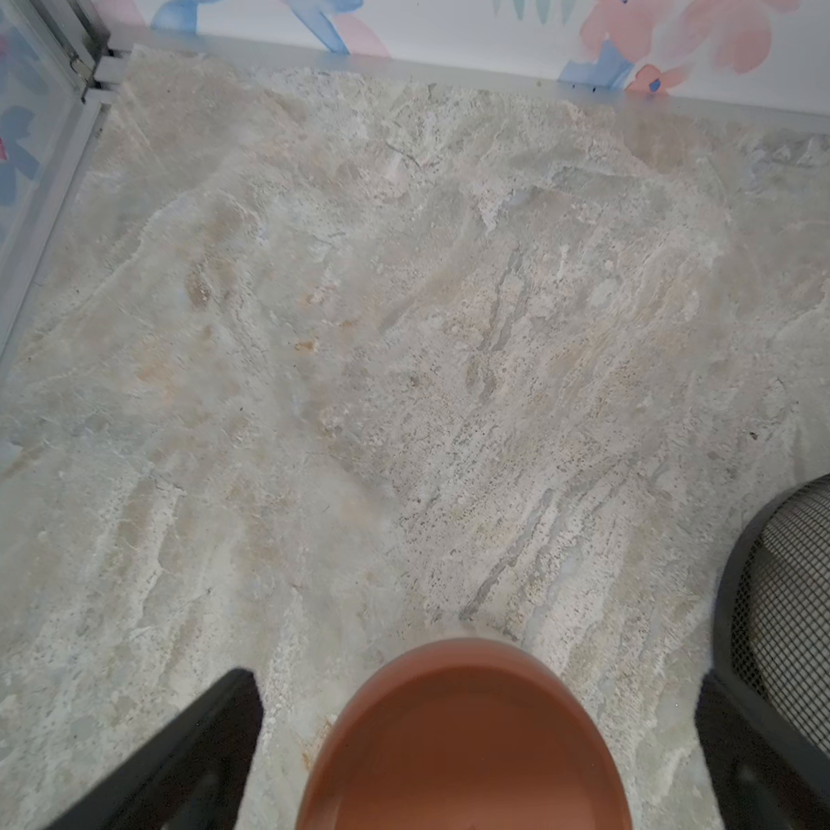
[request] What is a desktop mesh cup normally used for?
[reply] Holding pens and pencils.
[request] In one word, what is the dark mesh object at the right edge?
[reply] Container
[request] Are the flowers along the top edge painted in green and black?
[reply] No, they're pink and blue.
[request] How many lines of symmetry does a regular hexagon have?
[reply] A regular hexagon has six lines of symmetry.
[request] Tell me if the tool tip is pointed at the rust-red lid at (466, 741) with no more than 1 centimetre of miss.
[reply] No
